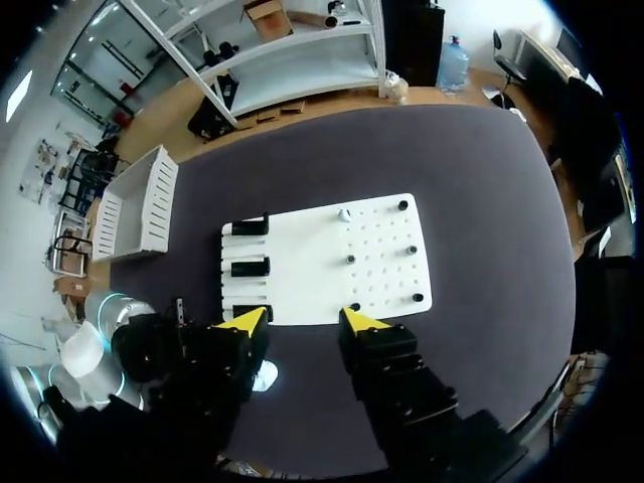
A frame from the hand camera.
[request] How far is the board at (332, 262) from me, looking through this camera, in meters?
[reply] 0.275 meters
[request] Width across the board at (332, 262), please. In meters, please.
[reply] 0.159 meters
